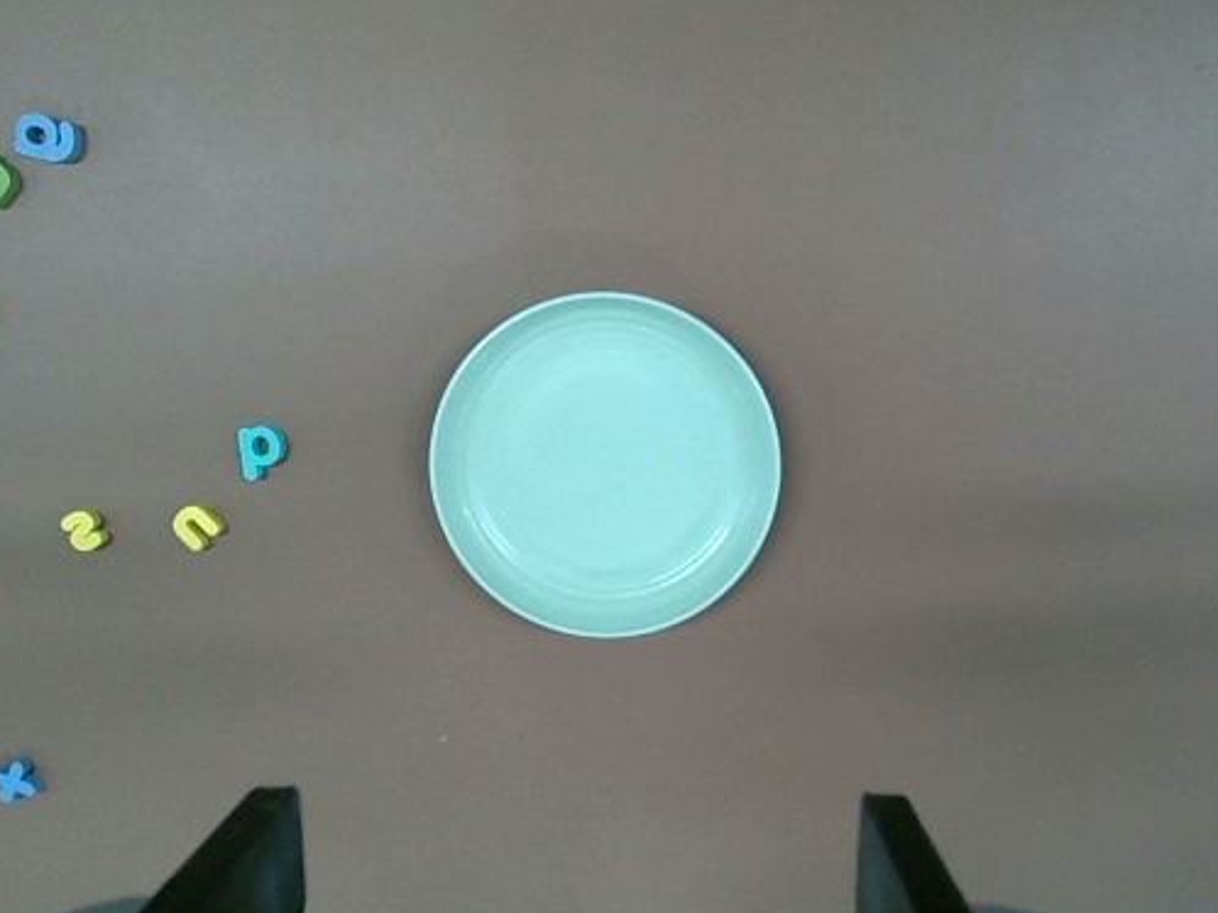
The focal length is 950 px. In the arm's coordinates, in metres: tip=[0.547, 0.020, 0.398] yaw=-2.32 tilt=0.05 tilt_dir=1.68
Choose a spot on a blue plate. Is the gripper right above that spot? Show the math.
Blue plate: at (605, 454)
Spot straight below the gripper: (649, 469)
Offset right in the picture ≈ -0.026 m
Offset up in the picture ≈ 0.009 m
Picture right, in the arm's axes = (cos(yaw), sin(yaw)) = (cos(-2.32), sin(-2.32)) = (-0.681, -0.732)
Picture up, in the arm's axes = (-sin(yaw), cos(yaw)) = (0.732, -0.681)
Move = offset right × picture right + offset up × picture up = -0.026 × (-0.681, -0.732) + 0.009 × (0.732, -0.681) = (0.024, 0.013) m
Goal = tip + move = (0.547, 0.020) + (0.024, 0.013) = (0.571, 0.033) m
Distance to move = √(0.024² + 0.013²) = 0.027 m
Lined up (within 0.02 m)? 0.027 ≥ 0.02, so no
